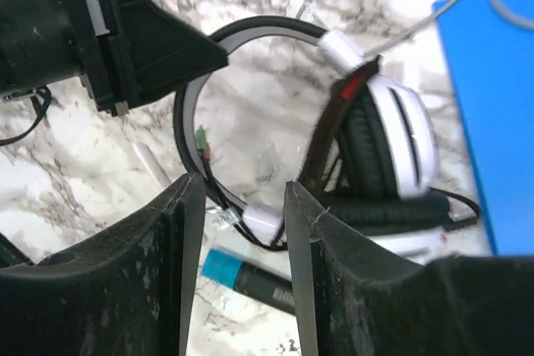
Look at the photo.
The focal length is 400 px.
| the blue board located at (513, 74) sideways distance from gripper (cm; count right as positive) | +21.6 |
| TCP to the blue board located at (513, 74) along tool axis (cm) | 16.3 |
